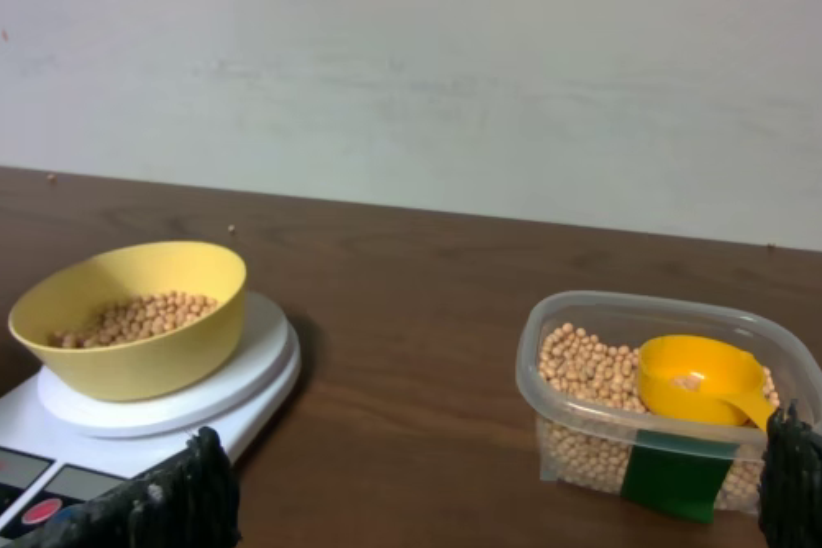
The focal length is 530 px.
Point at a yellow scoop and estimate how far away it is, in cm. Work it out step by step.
Location: (699, 383)
Edge pixels: (639, 372), (761, 387)
Size in pixels = √((761 - 639)² + (387 - 372)²) = 123 px
Physical size ≈ 6.2 cm
Distance from the camera = focal length × physical size / size in pixels = 530 × 6.2 / 123 = 26.7 cm
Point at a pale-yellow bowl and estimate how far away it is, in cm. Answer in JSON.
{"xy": [135, 369], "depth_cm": 27.0}
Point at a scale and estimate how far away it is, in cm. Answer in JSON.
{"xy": [58, 443], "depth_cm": 28.9}
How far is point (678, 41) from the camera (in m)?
0.51
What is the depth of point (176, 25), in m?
0.59
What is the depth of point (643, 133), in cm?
55.5
